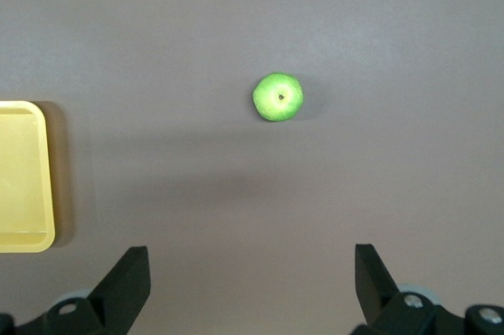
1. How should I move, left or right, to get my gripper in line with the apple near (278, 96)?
right
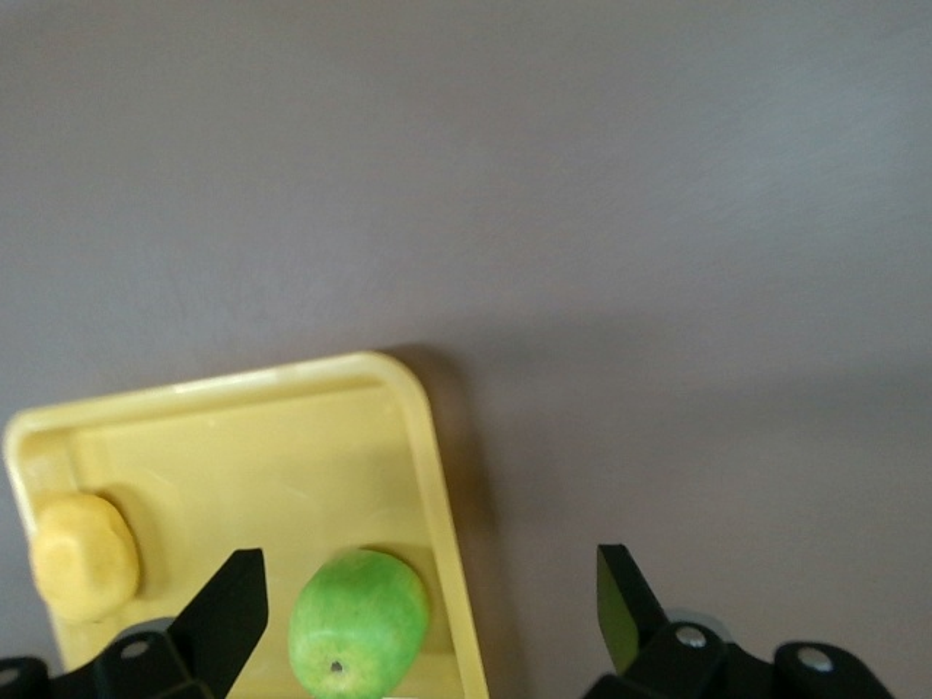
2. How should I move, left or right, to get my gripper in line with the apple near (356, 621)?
left
